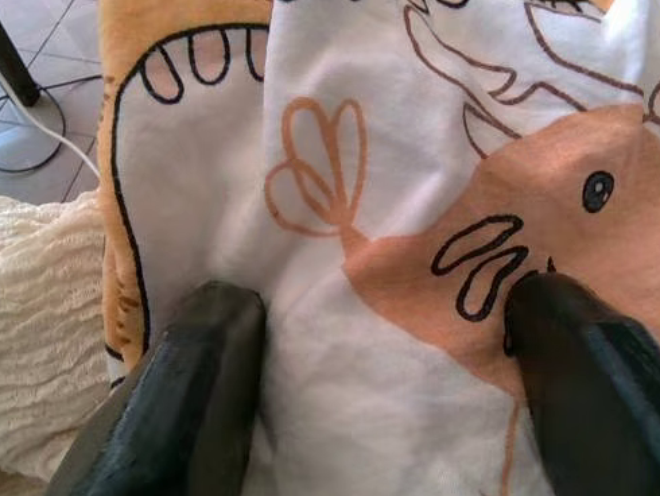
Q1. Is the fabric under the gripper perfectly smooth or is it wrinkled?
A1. The fabric is somewhat wrinkled, with soft creases in it.

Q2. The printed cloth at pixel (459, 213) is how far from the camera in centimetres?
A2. about 9.5cm

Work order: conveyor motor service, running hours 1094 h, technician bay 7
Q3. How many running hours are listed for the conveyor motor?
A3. The conveyor motor is listed at 1094 hours.

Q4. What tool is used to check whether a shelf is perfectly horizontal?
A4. A spirit level

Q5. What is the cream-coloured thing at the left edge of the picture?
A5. It is a piece of cream-coloured fabric with a crinkled, textured surface.

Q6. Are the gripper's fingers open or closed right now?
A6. The gripper is open, with its two fingers spread apart.

